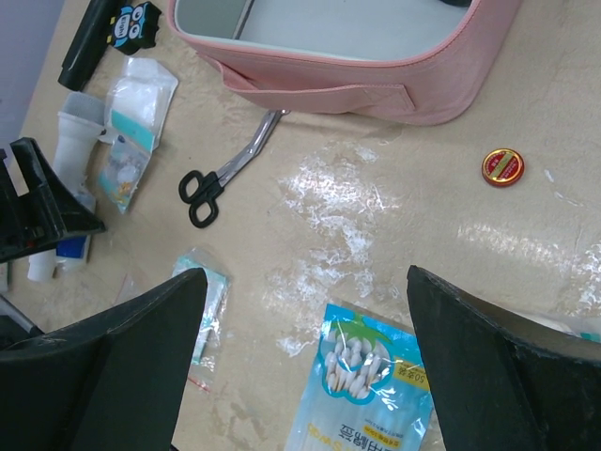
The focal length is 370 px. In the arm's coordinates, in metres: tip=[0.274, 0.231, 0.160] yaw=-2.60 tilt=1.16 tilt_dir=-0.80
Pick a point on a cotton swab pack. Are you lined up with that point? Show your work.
Cotton swab pack: at (366, 399)
Where the gripper would land, going straight down: (396, 293)
Gap right in the picture ≈ -0.022 m
Gap up in the picture ≈ -0.075 m
Picture right, in the arm's axes = (cos(yaw), sin(yaw)) = (cos(-2.60), sin(-2.60)) = (-0.857, -0.516)
Picture up, in the arm's axes = (-sin(yaw), cos(yaw)) = (0.516, -0.857)
Move = gap right * picture right + gap up * picture up = -0.022 * (-0.857, -0.516) + (-0.075) * (0.516, -0.857) = (-0.020, 0.076) m
Target = tip + move = (0.274, 0.231) + (-0.020, 0.076) = (0.254, 0.307) m
Length of the move = sqrt((-0.020)^2 + 0.076^2) = 0.079 m
Lined up (within 0.02 m)? 0.079 >= 0.02, so no
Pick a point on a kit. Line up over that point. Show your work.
Kit: at (409, 61)
Where the gripper would land, going straight down: (396, 293)
Gap right in the picture ≈ 0.038 m
Gap up in the picture ≈ 0.122 m
Picture right, in the arm's axes = (cos(yaw), sin(yaw)) = (cos(-2.60), sin(-2.60)) = (-0.857, -0.516)
Picture up, in the arm's axes = (-sin(yaw), cos(yaw)) = (0.516, -0.857)
Move = gap right * picture right + gap up * picture up = 0.038 * (-0.857, -0.516) + 0.122 * (0.516, -0.857) = (0.030, -0.124) m
Target = tip + move = (0.274, 0.231) + (0.030, -0.124) = (0.304, 0.107) m
Length of the move = sqrt(0.030^2 + (-0.124)^2) = 0.128 m
Lined up before the move (within 0.02 m)? 0.128 >= 0.02, so no
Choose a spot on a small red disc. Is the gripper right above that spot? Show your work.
Small red disc: at (503, 163)
Where the gripper would land, going straight down: (396, 293)
Gap right in the picture ≈ 0.080 m
Gap up in the picture ≈ 0.083 m
Picture right, in the arm's axes = (cos(yaw), sin(yaw)) = (cos(-2.60), sin(-2.60)) = (-0.857, -0.516)
Picture up, in the arm's axes = (-sin(yaw), cos(yaw)) = (0.516, -0.857)
Move = gap right * picture right + gap up * picture up = 0.080 * (-0.857, -0.516) + 0.083 * (0.516, -0.857) = (-0.026, -0.112) m
Target = tip + move = (0.274, 0.231) + (-0.026, -0.112) = (0.248, 0.119) m
Length of the move = sqrt((-0.026)^2 + (-0.112)^2) = 0.115 m
Lined up (within 0.02 m)? 0.115 >= 0.02, so no
